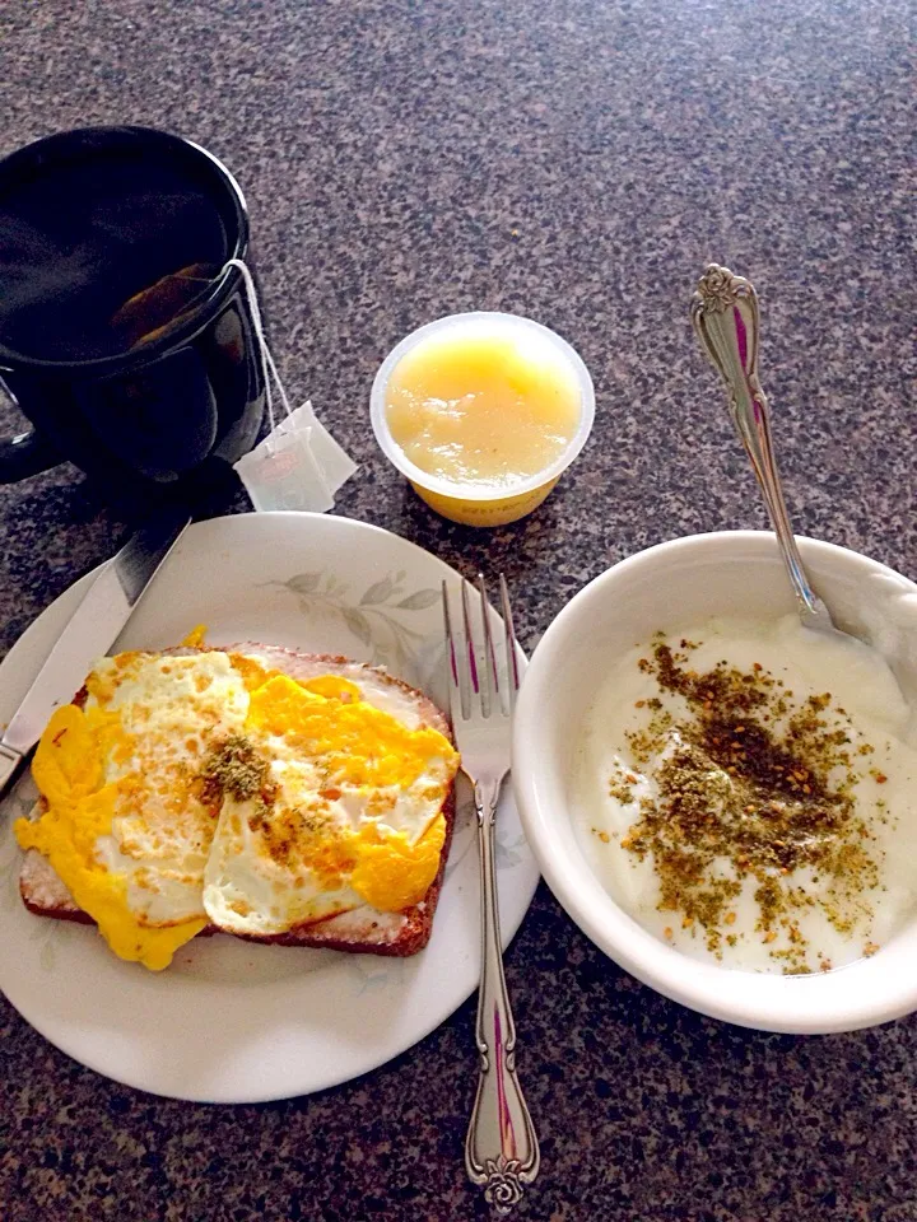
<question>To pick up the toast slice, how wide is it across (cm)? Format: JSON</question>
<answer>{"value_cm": 12.7}</answer>
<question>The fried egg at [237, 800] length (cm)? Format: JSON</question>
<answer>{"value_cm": 12.7}</answer>
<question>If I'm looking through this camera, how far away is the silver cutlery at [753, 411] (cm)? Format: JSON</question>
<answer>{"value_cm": 40.8}</answer>
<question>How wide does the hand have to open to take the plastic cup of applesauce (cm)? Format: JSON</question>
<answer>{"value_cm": 7.1}</answer>
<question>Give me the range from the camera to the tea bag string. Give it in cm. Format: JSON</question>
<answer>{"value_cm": 47.0}</answer>
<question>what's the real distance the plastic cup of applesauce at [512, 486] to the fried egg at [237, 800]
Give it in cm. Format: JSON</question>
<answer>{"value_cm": 12.9}</answer>
